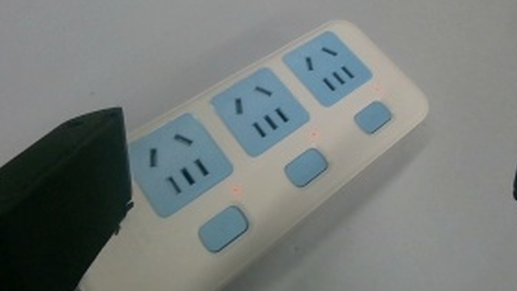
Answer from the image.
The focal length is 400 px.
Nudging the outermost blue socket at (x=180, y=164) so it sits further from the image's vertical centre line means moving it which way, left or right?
Left.

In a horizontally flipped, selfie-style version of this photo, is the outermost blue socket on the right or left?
Right.

